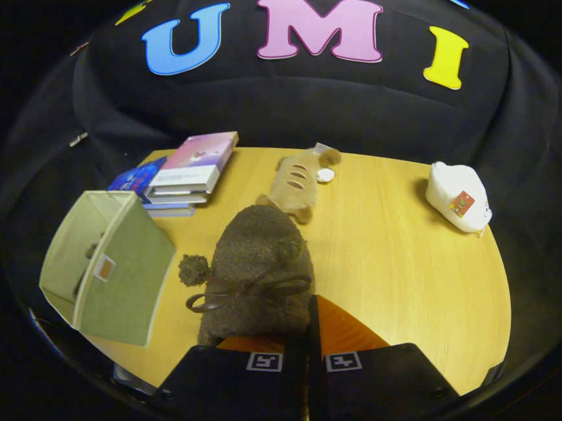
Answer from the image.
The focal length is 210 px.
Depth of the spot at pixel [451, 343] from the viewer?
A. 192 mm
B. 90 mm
A
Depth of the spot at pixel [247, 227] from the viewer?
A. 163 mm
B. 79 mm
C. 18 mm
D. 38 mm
A
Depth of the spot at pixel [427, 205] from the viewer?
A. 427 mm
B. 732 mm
A
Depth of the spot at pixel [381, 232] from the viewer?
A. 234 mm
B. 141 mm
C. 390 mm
C
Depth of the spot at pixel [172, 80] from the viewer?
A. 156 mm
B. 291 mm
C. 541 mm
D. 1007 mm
C
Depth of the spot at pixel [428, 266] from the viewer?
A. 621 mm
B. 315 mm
B
